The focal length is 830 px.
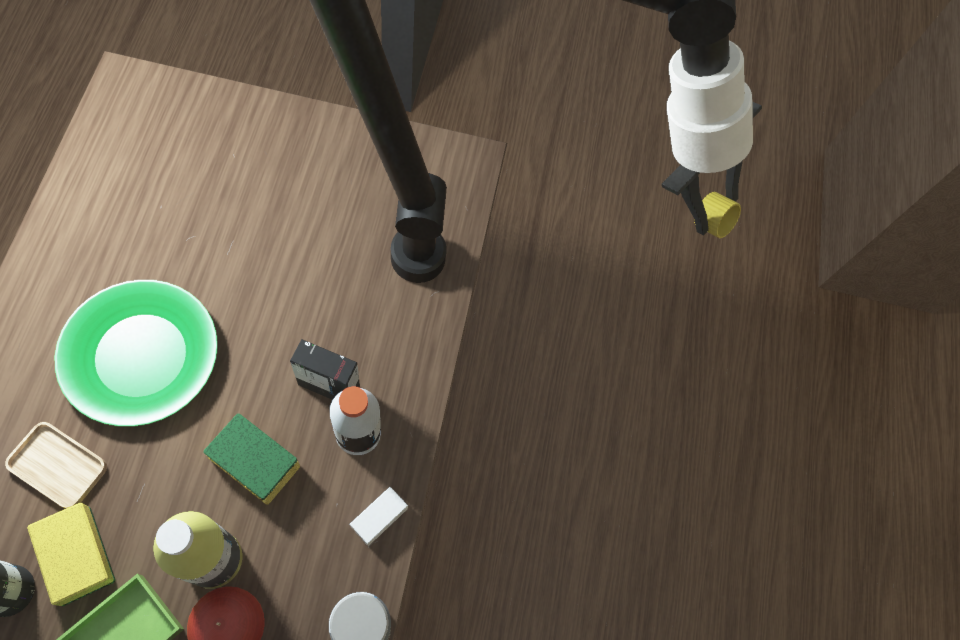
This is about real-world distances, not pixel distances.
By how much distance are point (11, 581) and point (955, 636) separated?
5.806 feet

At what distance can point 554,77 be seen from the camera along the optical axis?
7.186ft

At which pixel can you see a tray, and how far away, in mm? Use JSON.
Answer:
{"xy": [56, 465], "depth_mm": 940}

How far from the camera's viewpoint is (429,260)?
3.435 feet

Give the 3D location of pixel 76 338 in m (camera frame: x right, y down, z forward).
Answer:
(-0.479, 0.022, 0.987)

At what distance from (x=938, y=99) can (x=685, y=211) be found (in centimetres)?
60.5

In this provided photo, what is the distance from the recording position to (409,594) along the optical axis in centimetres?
166.7

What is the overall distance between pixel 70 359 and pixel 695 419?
1326 millimetres

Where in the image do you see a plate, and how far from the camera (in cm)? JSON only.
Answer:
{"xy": [135, 353], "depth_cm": 99.7}

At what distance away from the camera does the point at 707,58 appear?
0.723 meters

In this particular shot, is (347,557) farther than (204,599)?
Yes

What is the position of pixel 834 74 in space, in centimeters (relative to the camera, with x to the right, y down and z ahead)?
(97.6, -67.6, 228.7)

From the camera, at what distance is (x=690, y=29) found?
690 mm

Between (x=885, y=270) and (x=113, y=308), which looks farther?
(x=885, y=270)

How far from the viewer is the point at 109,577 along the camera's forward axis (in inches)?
34.80

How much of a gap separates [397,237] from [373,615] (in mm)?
463

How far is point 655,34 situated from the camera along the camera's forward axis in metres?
2.279

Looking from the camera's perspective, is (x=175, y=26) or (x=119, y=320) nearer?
(x=119, y=320)

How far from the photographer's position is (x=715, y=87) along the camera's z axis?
2.411 feet
